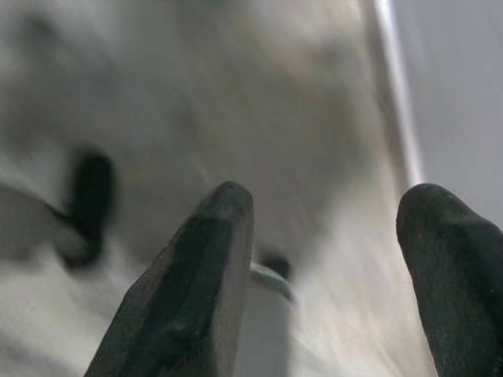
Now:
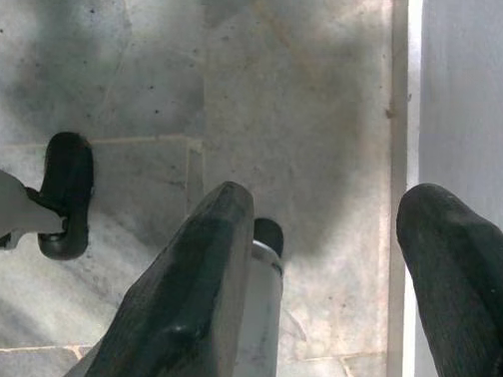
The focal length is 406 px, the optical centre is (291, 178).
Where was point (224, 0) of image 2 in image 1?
[198, 24]
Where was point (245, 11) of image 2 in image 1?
[220, 30]
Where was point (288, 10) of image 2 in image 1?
[261, 21]
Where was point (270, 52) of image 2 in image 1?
[252, 63]
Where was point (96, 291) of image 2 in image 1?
hidden
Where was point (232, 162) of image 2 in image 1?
[234, 175]
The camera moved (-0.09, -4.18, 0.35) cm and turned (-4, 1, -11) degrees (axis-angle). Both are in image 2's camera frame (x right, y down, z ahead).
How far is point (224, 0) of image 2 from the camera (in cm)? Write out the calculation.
Match in image 1: (198, 24)
Lens distortion: small
With the camera's turn undone = (198, 24) rotated by (4, -1, 11) degrees = (223, -26)
Disparity in y = -26 - 0 = -26 px
Pixels from centre = -26 - 178 = -204 px
Depth = (focal length · move down - pixels from centre · move ahead) / disparity = (406 · (-4.18) - (-204) · 0.35) / (-26) = (-1697.08 - (-71.4)) / (-26) = -1625.68 / (-26) = 62.5 cm
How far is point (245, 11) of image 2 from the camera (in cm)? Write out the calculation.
Match in image 1: (220, 30)
Lens distortion: small
With the camera's turn undone = (220, 30) rotated by (4, -1, 11) degrees = (244, -15)
Disparity in y = -15 - 11 = -26 px
Pixels from centre = -15 - 178 = -193 px
Depth = (focal length · move down - pixels from centre · move ahead) / disparity = (406 · (-4.18) - (-193) · 0.35) / (-26) = (-1697.08 - (-67.55)) / (-26) = -1629.53 / (-26) = 62.7 cm
